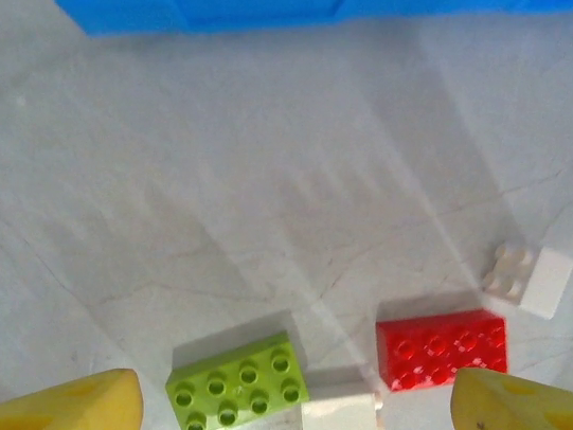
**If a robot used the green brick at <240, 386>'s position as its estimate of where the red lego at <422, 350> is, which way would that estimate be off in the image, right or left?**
left

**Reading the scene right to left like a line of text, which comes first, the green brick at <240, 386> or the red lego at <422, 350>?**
the red lego

